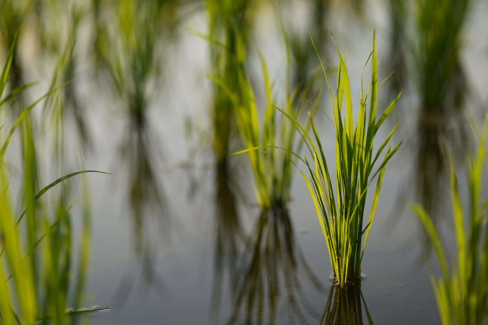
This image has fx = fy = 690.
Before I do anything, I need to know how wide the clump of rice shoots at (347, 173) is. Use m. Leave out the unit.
0.172
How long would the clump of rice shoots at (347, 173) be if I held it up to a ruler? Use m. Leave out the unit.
0.330
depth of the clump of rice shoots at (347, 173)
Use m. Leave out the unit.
0.904
